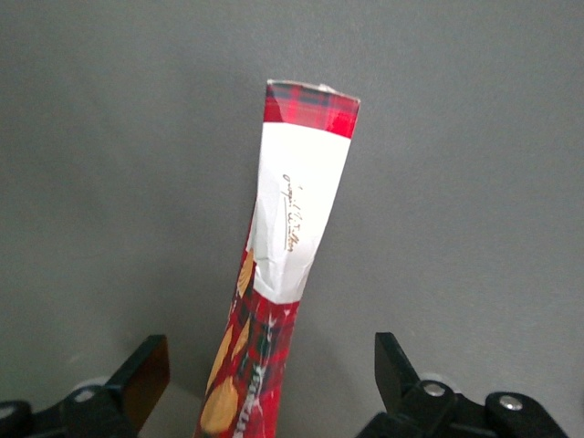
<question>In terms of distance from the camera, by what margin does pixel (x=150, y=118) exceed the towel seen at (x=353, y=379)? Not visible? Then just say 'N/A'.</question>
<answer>N/A</answer>
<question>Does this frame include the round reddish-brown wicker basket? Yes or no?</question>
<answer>no</answer>
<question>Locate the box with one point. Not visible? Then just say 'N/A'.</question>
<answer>(x=297, y=210)</answer>
